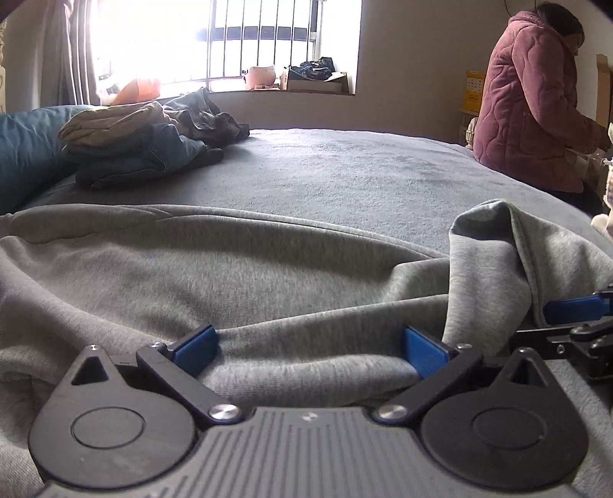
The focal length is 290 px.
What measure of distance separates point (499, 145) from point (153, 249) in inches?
33.94

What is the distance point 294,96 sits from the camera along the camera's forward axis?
136.8 centimetres

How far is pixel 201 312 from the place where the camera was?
0.505 ft

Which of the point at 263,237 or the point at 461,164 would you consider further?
the point at 461,164

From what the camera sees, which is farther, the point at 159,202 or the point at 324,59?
the point at 324,59

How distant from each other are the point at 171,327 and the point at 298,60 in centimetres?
224.6

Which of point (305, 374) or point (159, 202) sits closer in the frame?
point (305, 374)

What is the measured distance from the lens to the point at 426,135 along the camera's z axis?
152.9cm

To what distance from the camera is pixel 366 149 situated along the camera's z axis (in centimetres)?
58.4

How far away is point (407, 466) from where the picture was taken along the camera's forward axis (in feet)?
0.141

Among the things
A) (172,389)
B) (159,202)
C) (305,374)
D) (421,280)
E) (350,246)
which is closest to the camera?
(172,389)

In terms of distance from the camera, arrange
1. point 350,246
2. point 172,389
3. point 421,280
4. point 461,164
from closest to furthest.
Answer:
point 172,389
point 421,280
point 350,246
point 461,164

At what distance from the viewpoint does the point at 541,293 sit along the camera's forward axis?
5.43 inches

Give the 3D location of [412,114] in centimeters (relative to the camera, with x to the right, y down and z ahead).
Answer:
(61.7, -86.9, 146.3)

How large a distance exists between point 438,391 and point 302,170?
38.3 cm

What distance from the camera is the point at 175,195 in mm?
316

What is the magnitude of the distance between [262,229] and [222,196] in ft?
0.435

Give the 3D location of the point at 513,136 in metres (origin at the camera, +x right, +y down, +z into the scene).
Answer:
(0.572, -0.347, 0.588)

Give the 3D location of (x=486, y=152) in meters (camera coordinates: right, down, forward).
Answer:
(0.534, -0.323, 0.689)

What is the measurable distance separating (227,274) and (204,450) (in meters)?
0.141

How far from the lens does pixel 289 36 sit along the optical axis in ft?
5.452

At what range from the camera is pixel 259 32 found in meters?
1.592

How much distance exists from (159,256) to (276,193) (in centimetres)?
16.6
